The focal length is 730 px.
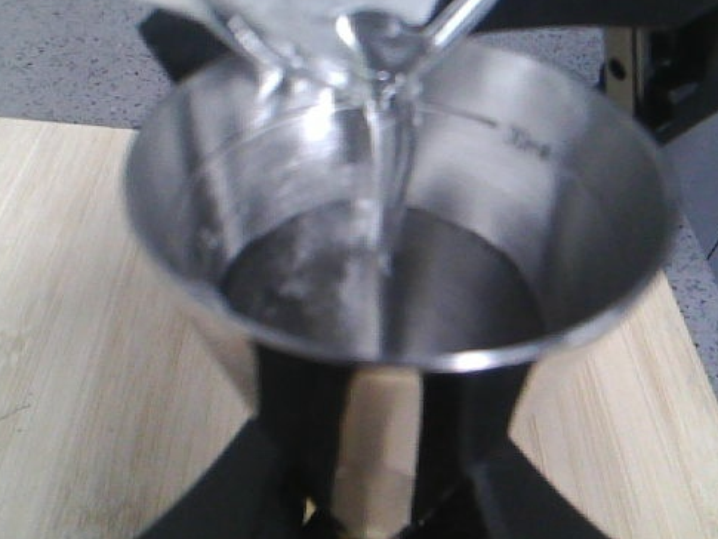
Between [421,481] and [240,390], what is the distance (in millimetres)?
21

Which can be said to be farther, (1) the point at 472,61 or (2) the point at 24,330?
(2) the point at 24,330

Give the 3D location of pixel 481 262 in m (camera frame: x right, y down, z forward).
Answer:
(0.018, -0.001, 0.106)

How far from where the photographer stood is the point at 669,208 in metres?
0.07

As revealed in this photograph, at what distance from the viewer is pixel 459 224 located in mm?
107

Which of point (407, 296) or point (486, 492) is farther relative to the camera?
point (407, 296)

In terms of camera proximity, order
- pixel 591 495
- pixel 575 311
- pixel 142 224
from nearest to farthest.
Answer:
pixel 142 224, pixel 575 311, pixel 591 495

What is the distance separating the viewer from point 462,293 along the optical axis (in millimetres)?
106

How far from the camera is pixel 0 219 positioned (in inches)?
9.57

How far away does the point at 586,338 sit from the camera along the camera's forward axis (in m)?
0.06

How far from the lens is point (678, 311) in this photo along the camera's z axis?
25.3 cm

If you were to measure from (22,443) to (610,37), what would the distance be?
6.67 inches

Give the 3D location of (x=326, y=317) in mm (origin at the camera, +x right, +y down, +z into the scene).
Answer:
(-4, 7, 102)

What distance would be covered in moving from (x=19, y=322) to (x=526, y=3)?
179 millimetres

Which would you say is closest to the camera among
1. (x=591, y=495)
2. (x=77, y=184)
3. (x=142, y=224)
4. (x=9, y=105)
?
(x=142, y=224)

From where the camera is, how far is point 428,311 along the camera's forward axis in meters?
0.11

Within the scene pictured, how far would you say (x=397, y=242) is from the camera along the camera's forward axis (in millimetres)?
107

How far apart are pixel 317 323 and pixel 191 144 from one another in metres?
0.03

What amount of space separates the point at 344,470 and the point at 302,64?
0.155ft

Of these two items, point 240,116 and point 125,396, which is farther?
point 125,396

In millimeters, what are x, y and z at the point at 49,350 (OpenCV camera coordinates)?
(-88, 23, 212)

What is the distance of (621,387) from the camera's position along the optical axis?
0.749ft

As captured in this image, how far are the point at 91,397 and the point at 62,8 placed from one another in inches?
9.65
